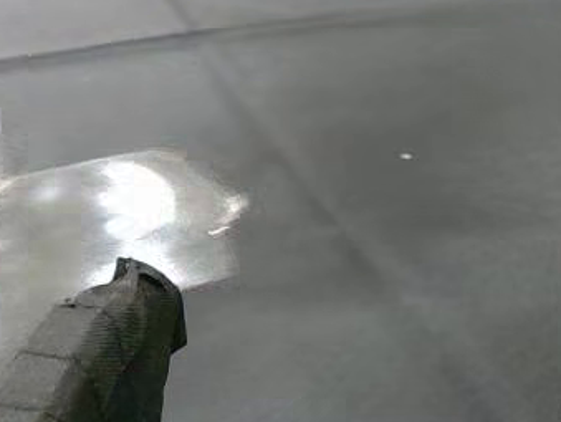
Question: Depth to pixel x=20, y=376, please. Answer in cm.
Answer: The depth is 7.1 cm.

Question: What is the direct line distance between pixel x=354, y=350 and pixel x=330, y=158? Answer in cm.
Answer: My estimate is 7.9 cm.

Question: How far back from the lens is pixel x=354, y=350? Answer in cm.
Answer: It's 16.1 cm away.

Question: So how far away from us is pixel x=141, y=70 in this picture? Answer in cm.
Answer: About 26.5 cm from the camera.

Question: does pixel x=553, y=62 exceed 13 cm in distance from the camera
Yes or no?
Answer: Yes.

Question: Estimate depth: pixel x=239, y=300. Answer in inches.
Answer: I'd say 6.8 in.

